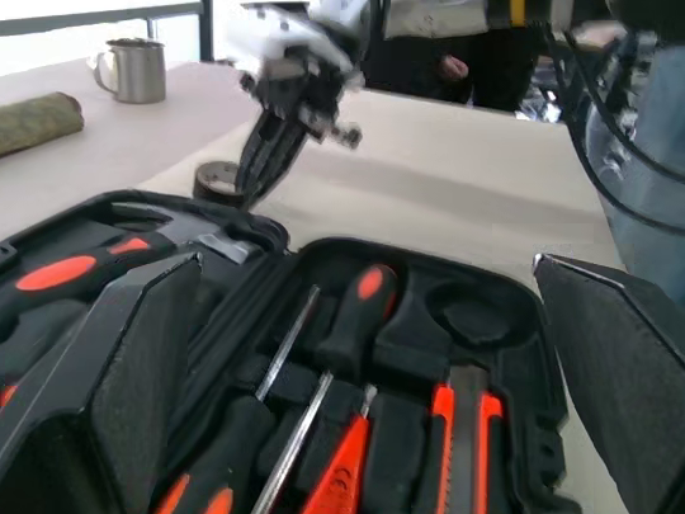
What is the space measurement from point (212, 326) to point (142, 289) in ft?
0.514

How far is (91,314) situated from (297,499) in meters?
0.137

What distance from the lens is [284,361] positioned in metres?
0.229

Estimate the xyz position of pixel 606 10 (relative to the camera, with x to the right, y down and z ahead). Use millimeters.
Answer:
(157, -147, 297)

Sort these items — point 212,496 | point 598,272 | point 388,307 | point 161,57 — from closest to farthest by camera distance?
point 598,272
point 212,496
point 388,307
point 161,57

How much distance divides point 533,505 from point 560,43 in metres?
0.299

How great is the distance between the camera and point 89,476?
61 mm

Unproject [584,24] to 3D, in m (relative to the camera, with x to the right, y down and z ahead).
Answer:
(0.148, -0.142, 0.307)

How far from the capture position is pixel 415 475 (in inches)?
7.30

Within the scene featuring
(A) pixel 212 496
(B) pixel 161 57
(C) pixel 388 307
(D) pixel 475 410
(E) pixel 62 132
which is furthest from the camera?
(B) pixel 161 57

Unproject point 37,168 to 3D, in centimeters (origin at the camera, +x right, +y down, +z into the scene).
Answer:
(-26.4, -7.7, 42.5)

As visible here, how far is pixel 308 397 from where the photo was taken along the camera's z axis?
20.9 cm

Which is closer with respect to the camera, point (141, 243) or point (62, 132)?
point (141, 243)

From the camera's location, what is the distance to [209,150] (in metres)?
0.499

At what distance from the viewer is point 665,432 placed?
0.065m

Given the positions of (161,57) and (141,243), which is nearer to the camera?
(141,243)

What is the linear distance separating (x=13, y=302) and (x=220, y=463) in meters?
0.138

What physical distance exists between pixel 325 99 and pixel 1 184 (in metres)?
0.272

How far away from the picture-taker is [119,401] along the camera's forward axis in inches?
2.52

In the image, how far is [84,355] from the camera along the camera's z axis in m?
0.063

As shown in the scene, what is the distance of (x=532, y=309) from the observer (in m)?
0.274

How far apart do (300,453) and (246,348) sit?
0.055 m

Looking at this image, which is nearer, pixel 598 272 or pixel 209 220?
pixel 598 272
